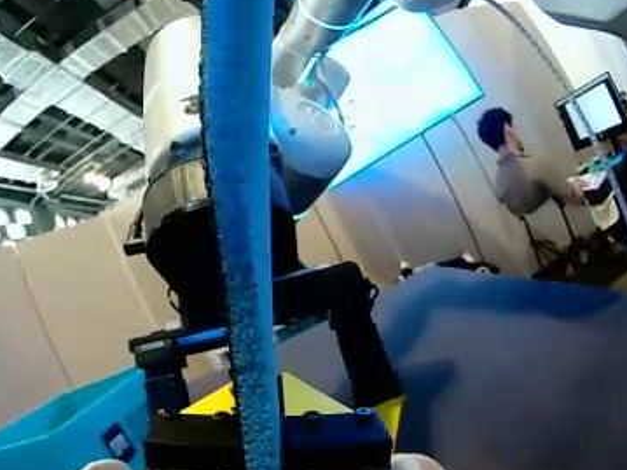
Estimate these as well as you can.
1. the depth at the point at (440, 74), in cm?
154 cm
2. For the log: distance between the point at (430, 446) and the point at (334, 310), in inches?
8 in
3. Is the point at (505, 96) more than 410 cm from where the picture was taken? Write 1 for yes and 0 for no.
0
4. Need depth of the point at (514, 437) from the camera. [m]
0.23 m
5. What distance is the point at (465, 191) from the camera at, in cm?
203 cm
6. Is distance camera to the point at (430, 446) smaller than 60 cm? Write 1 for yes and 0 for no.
1
